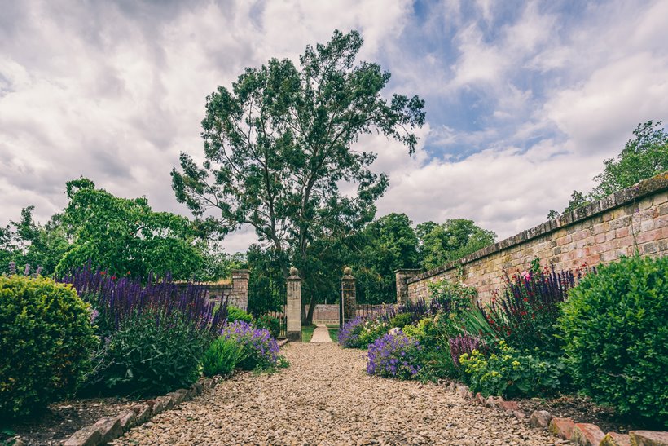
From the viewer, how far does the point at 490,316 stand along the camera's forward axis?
4.66 m

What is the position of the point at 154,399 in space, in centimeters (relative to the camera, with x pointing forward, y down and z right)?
(347, 160, -164)

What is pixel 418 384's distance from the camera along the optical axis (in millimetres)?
4703

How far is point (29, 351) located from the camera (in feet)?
8.63

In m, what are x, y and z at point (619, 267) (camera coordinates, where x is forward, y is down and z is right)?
(2.77, 0.32, 2.08)

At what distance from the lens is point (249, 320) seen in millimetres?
10109

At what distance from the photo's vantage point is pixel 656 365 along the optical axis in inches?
92.4

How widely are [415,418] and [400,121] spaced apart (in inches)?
662

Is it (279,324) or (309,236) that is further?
(309,236)

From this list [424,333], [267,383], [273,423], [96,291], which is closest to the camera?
[273,423]

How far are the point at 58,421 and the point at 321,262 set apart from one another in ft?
50.9

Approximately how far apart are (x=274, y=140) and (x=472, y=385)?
52.5 ft

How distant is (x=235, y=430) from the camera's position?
3.04m

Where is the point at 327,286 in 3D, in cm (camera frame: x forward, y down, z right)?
(1903, 317, -31)

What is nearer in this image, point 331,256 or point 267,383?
point 267,383

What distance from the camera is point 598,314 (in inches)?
105

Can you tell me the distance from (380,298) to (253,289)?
4.65 meters

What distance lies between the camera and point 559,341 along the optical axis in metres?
3.74

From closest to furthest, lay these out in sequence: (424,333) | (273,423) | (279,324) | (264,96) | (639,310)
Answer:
1. (639,310)
2. (273,423)
3. (424,333)
4. (279,324)
5. (264,96)

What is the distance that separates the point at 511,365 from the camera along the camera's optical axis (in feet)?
11.8

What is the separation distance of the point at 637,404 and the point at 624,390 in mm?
95

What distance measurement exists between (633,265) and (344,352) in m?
6.78

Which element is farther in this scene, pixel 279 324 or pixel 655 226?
pixel 279 324
